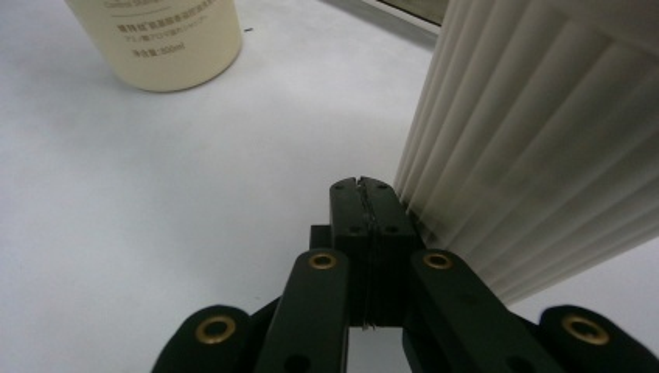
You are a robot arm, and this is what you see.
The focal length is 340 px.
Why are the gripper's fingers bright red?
They aren't red; they're black.
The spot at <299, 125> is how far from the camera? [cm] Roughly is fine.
18
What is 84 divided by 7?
It's 12.
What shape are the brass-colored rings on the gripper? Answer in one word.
Round
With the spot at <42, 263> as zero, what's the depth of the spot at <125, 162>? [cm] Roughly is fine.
3
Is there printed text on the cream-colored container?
Yes, there is.
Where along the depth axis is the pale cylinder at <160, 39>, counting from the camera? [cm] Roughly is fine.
16
